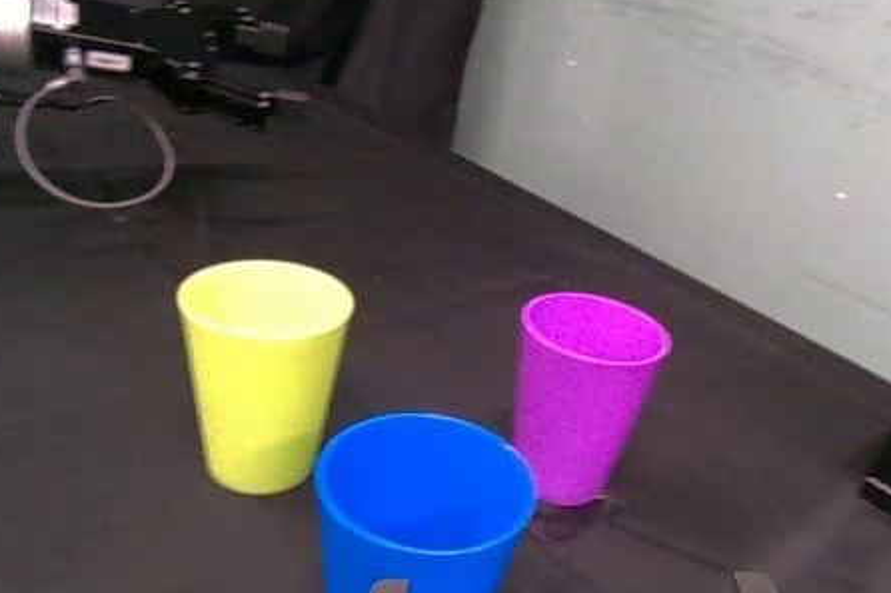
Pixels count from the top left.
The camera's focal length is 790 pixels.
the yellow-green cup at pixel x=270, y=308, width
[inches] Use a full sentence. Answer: A gripper closing on the yellow-green cup at pixel x=270, y=308 needs an opening of about 2.1in.
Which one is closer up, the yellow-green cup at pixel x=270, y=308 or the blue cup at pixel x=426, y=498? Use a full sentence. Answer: Between the yellow-green cup at pixel x=270, y=308 and the blue cup at pixel x=426, y=498, the lens is nearest to the blue cup.
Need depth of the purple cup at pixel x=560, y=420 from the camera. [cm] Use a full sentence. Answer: The camera sees the purple cup at pixel x=560, y=420 at a depth of 32.7cm.
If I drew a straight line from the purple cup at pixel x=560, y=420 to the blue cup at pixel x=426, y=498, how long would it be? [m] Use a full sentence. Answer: The distance from the purple cup at pixel x=560, y=420 to the blue cup at pixel x=426, y=498 is 0.074m.
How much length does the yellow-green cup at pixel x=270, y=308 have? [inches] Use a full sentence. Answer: Measured end to end, the yellow-green cup at pixel x=270, y=308 is approximately 3.7in.
